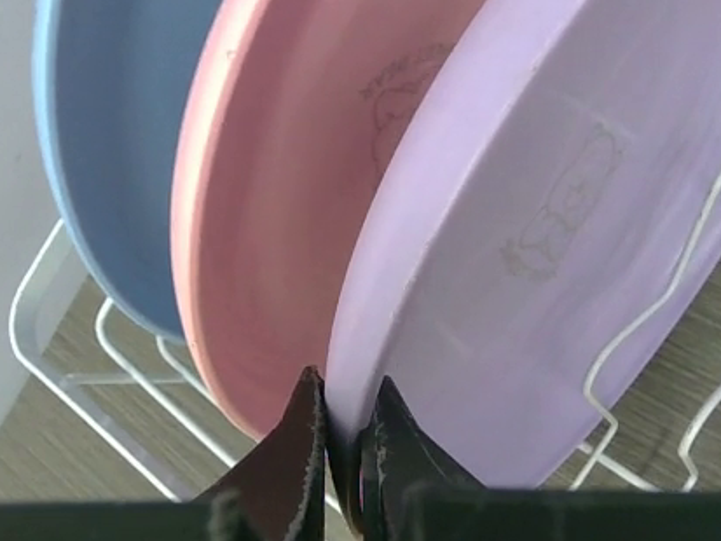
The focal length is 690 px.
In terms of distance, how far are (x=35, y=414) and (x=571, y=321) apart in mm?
311

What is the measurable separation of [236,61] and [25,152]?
27.4 cm

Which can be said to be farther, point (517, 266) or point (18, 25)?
point (18, 25)

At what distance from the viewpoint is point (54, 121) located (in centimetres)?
16.1

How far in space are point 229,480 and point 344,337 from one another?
3.2cm

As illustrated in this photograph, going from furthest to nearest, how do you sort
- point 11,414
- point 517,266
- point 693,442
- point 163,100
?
point 11,414
point 693,442
point 163,100
point 517,266

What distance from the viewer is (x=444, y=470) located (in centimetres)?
9.1

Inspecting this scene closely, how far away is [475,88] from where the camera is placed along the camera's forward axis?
94 mm

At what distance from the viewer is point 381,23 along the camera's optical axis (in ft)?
0.575

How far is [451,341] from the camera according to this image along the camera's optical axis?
0.523 ft

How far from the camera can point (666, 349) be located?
0.262m

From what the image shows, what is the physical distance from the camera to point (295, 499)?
0.260 ft

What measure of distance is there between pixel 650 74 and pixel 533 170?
0.035m

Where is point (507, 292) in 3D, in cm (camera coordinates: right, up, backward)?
(3.6, -0.5, -16.6)

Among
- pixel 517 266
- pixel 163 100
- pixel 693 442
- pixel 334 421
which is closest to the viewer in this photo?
pixel 334 421

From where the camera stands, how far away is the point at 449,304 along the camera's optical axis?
15.1 cm

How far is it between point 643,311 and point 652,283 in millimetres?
11

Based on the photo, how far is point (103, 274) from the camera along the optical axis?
0.189 metres

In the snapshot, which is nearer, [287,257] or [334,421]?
[334,421]

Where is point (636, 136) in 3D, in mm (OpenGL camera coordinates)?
(65, 31, -162)

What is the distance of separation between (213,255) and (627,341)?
5.64 inches

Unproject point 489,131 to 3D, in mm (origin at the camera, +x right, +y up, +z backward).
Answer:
(17, 18, -91)
